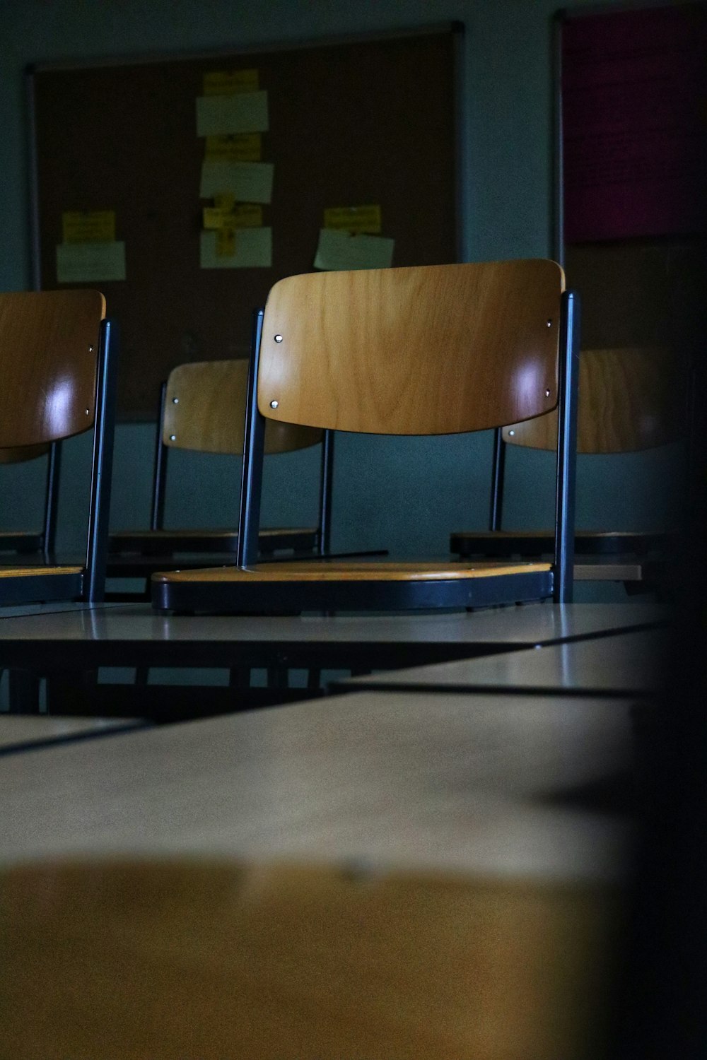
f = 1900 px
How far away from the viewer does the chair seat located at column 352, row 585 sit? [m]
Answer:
around 2.30m
